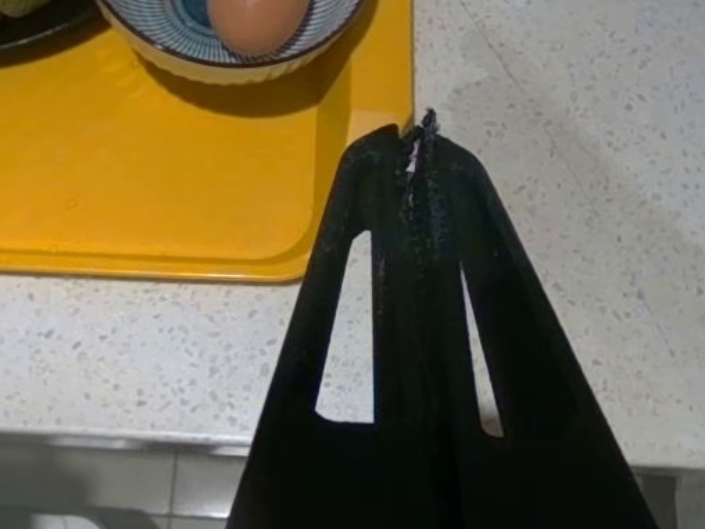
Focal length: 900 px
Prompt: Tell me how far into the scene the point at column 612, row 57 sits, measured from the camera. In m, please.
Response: 0.418 meters

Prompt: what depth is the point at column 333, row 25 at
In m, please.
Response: 0.334 meters

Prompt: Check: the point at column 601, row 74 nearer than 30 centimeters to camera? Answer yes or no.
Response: no

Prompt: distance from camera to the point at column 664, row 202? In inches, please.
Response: 15.6 inches

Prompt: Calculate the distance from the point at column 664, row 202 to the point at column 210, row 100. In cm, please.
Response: 20.3 centimeters

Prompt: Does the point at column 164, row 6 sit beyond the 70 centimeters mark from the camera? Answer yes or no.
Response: no

